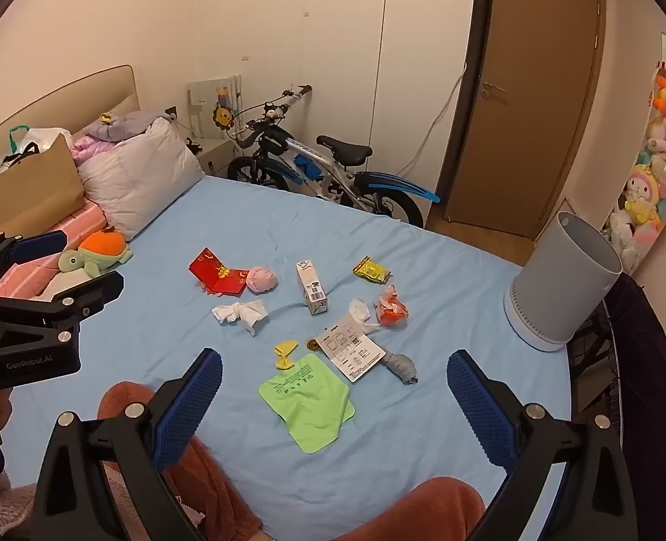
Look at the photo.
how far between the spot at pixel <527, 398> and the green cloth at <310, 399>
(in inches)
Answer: 18.8
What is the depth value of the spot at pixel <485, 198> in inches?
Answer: 64.8
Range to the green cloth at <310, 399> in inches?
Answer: 18.7
